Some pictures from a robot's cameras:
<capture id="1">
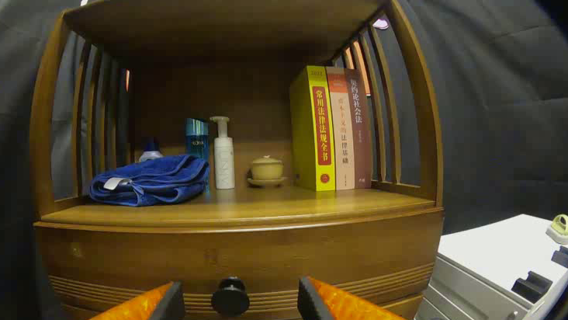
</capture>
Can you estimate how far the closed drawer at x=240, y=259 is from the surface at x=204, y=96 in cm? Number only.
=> 54.8
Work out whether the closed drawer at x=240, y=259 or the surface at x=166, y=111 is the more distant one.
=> surface at x=166, y=111
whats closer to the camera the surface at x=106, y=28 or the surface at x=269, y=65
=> surface at x=106, y=28
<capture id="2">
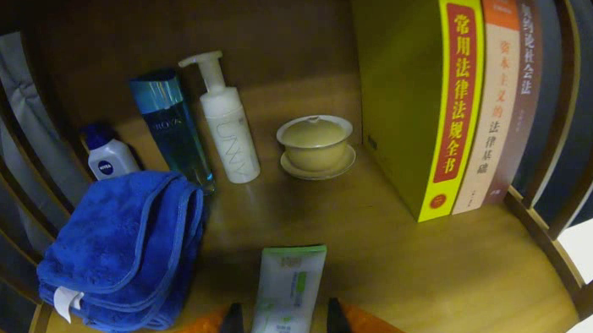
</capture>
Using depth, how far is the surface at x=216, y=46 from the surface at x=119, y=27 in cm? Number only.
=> 13.1
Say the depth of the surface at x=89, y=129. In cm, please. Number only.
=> 28.1
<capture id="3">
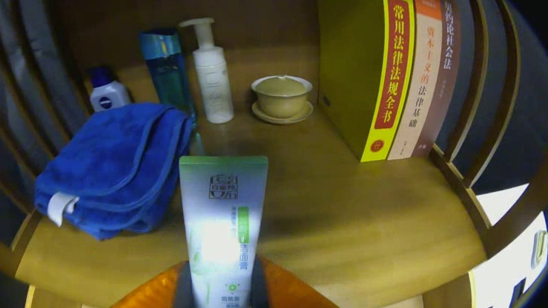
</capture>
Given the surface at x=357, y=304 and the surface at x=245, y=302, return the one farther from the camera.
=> surface at x=357, y=304
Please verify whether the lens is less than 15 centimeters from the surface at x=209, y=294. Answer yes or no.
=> Yes
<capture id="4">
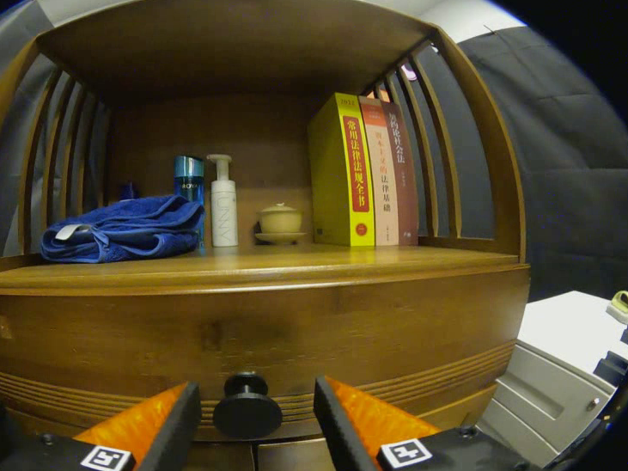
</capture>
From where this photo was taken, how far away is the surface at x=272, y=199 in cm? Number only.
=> 57.1
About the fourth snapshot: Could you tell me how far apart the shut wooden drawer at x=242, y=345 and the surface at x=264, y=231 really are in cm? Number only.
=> 35.6
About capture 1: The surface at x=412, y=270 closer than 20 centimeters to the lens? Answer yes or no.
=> No
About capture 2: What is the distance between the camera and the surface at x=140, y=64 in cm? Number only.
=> 26.6
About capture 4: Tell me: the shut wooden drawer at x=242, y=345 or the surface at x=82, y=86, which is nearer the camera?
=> shut wooden drawer at x=242, y=345
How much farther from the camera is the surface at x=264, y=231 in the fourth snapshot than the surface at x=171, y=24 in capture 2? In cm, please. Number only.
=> 25.8
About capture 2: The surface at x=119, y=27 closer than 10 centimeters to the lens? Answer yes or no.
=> No
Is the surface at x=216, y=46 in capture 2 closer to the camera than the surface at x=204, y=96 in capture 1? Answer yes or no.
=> Yes
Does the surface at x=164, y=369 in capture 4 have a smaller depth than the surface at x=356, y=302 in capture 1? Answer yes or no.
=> No
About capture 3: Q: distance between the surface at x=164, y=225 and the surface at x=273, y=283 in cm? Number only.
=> 25.4
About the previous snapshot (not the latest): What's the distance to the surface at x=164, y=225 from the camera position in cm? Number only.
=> 30.3
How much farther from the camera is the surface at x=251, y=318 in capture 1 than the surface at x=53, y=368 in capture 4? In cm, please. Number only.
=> 12.9
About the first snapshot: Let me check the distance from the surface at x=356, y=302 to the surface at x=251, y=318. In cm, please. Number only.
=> 20.7
